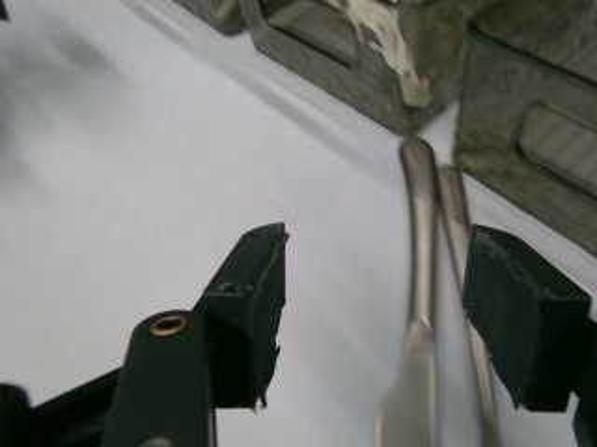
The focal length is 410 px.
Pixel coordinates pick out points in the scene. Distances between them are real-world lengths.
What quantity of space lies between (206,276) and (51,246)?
0.319 feet

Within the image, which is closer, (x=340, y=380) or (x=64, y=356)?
(x=340, y=380)

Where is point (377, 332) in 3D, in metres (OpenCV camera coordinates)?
(0.034, 0.046, 0.169)

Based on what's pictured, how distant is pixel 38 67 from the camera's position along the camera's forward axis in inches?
13.56

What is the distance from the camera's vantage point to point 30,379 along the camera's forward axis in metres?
0.193

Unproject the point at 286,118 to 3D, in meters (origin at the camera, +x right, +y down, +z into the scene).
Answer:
(-0.007, -0.065, 0.253)

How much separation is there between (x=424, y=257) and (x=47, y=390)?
177mm

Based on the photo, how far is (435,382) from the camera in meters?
0.152

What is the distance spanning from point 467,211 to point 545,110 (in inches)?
2.40

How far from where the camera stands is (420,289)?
172mm

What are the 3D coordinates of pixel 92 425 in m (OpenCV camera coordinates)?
(-0.032, 0.032, 0.066)

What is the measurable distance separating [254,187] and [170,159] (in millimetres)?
63

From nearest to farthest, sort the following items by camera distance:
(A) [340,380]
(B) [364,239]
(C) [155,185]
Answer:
1. (A) [340,380]
2. (B) [364,239]
3. (C) [155,185]

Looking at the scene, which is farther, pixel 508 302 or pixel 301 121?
pixel 301 121

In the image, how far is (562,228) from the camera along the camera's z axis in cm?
17.0

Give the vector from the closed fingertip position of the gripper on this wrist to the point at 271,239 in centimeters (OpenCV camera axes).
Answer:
(-2.5, -0.3, -1.9)

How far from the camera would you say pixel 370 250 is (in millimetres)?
191

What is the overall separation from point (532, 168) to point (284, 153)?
13.1 cm

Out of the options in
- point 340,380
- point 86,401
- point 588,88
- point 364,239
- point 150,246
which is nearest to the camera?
point 86,401

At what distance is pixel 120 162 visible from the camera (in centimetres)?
26.2

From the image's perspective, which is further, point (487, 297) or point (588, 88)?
point (588, 88)

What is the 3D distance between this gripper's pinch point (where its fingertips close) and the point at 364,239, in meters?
0.084

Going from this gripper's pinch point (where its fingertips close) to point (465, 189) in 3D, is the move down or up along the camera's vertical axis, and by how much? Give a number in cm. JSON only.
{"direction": "up", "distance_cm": 2.4}

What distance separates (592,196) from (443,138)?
0.285 ft

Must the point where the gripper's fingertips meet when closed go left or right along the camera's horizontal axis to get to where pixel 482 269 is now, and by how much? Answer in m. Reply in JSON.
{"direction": "right", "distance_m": 0.023}

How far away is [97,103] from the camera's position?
0.302 m

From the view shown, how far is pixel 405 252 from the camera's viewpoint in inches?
7.31
